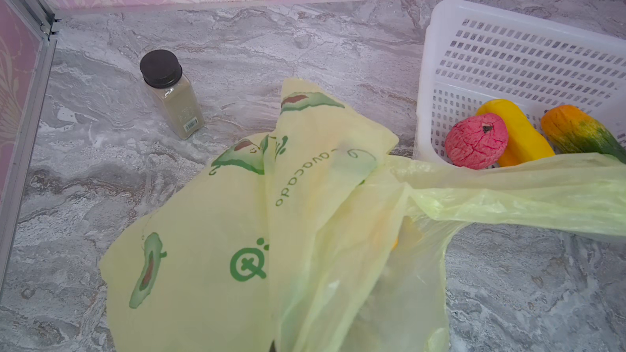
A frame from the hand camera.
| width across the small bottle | 0.04 meters |
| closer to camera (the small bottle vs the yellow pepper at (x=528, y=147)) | the small bottle |
